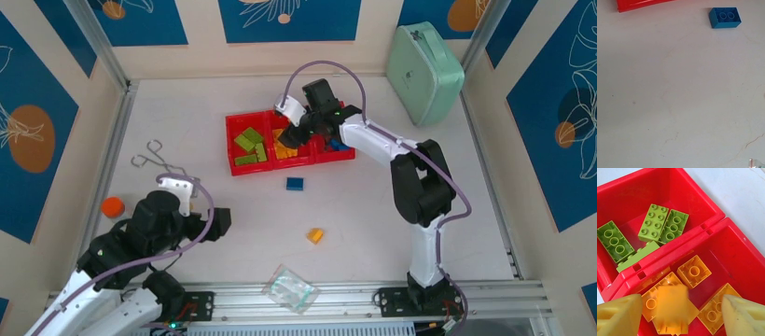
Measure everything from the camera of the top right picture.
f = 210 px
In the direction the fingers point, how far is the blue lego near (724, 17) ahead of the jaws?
279 mm

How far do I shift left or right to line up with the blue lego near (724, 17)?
right 79 mm

